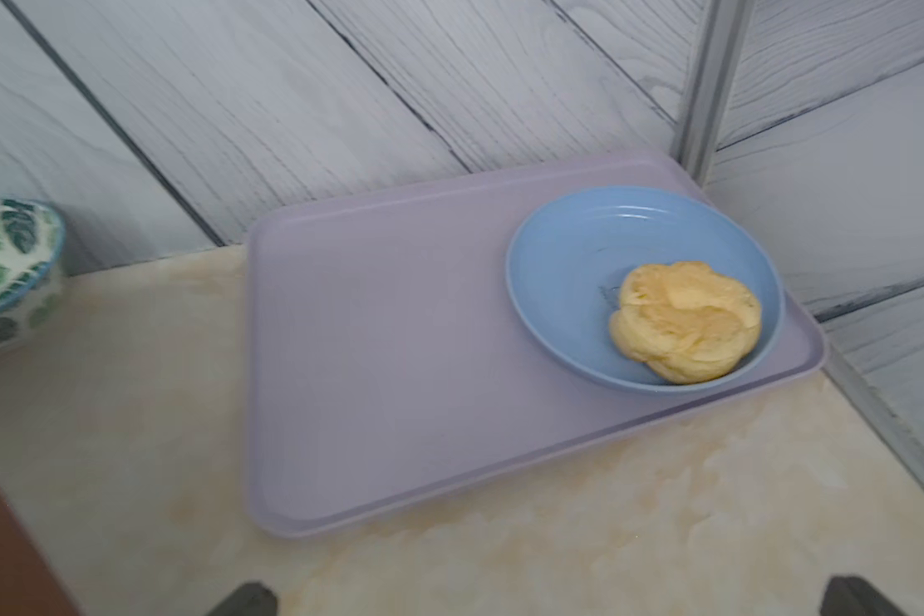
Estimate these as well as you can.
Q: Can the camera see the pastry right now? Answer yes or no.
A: yes
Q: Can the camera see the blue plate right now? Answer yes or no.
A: yes
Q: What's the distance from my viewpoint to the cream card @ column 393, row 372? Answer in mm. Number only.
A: cream card not found
